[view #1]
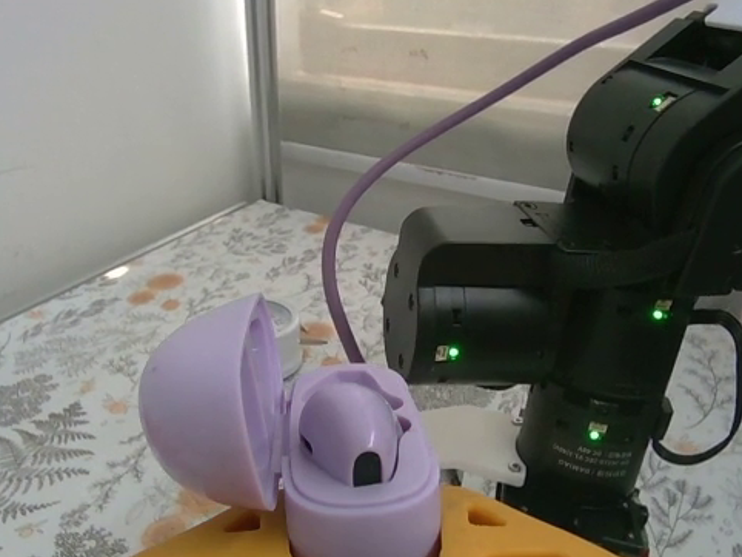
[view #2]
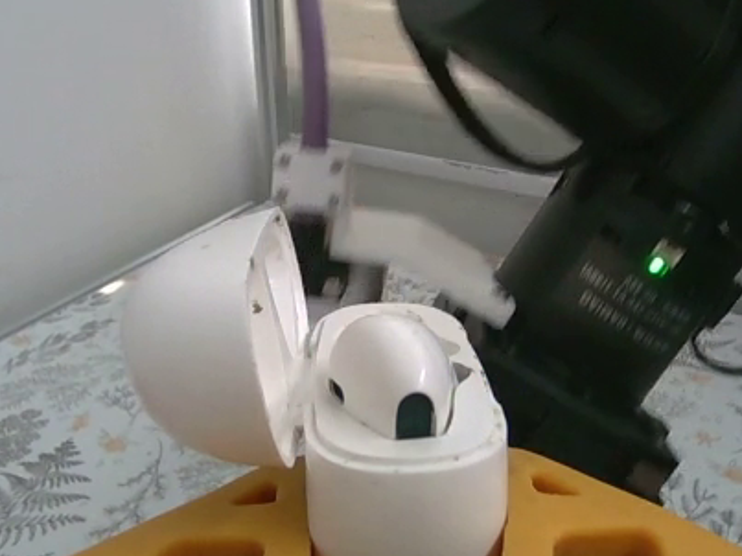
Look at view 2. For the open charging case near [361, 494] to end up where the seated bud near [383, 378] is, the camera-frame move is 0.2 cm right, 1.0 cm up and 0.4 cm forward.
